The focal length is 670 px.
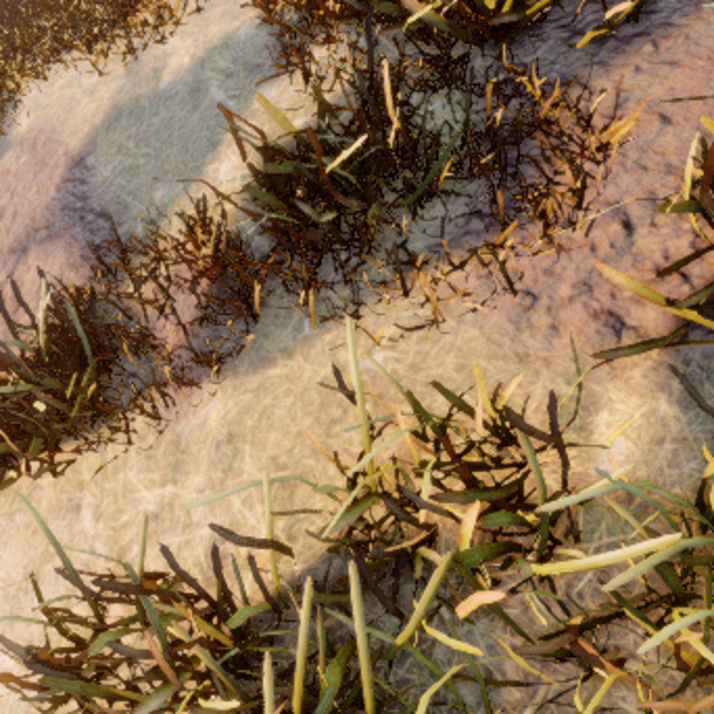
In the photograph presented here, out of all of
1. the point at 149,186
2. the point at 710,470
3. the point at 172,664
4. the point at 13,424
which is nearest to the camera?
the point at 710,470

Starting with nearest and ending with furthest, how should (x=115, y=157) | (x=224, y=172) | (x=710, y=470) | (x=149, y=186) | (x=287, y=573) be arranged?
1. (x=710, y=470)
2. (x=287, y=573)
3. (x=224, y=172)
4. (x=149, y=186)
5. (x=115, y=157)

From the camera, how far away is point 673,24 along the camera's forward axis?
5347 mm

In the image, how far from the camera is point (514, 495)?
4.06 m

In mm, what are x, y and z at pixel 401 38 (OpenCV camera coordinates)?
(362, -2976, 6668)

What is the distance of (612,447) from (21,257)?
708 centimetres

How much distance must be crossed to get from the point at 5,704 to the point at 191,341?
10.9 ft

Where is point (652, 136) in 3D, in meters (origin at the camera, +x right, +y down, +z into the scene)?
(1.93, -1.45, 4.94)

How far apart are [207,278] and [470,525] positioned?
3712 millimetres

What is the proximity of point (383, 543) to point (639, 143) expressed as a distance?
3.22 metres

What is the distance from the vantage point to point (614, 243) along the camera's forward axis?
4.65m

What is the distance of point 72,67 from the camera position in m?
9.91

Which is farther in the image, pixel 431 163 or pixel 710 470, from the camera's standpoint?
pixel 431 163

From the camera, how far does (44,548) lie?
5.42 m

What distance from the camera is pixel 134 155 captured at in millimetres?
7877

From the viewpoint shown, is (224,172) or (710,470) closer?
(710,470)

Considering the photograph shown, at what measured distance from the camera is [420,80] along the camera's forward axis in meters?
5.92

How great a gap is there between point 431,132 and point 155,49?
16.6 feet

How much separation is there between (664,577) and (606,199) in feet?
8.64

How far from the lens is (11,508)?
5849 mm

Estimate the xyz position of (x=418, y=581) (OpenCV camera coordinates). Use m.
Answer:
(0.35, 1.37, 4.04)

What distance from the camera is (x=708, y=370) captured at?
4.01 meters

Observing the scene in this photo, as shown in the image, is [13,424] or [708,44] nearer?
[708,44]
